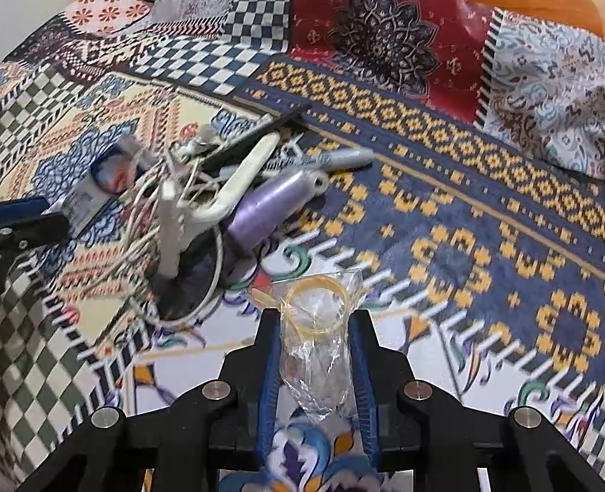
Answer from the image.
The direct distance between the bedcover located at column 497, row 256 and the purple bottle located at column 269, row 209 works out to 114 millimetres.
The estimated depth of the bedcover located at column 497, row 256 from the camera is 161 millimetres.
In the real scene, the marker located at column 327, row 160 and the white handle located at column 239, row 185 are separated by 53 millimetres, point to point.
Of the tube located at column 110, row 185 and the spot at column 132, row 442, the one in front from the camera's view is the spot at column 132, row 442.
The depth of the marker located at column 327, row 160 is 188 millimetres.
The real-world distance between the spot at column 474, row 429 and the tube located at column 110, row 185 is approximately 220 millimetres.
